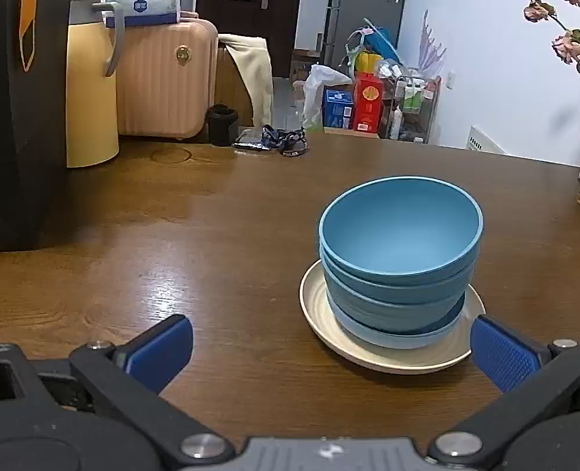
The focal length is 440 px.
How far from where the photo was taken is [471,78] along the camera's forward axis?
6.107 feet

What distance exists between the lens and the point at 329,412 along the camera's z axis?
35.5 centimetres

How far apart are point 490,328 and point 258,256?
0.44 m

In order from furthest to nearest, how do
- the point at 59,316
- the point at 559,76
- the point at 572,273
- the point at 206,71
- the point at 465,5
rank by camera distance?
1. the point at 465,5
2. the point at 559,76
3. the point at 206,71
4. the point at 572,273
5. the point at 59,316

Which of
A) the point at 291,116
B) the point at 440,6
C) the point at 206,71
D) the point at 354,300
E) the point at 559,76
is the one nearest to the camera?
the point at 354,300

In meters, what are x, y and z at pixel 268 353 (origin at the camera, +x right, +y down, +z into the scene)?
(-0.022, 0.114, 0.412)

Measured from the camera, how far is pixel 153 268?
0.51m

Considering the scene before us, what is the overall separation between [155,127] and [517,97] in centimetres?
133.7

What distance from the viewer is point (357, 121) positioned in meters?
2.30

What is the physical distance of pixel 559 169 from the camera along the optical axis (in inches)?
38.51

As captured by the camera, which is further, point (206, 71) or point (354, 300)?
point (206, 71)

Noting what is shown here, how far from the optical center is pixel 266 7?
15.433ft

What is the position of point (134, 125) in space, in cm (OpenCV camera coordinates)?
(-32.3, -21.9, 83.8)

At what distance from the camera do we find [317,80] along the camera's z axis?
2.56m

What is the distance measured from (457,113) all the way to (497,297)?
69.96 inches

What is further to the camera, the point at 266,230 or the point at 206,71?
the point at 206,71

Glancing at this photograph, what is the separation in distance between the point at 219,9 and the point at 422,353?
5210 mm

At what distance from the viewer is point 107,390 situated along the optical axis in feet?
0.26

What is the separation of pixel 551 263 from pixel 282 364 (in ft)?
1.49

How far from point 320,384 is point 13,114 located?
44.0cm

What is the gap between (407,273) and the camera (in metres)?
0.34

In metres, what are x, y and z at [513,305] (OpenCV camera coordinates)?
(0.280, 0.092, 0.495)
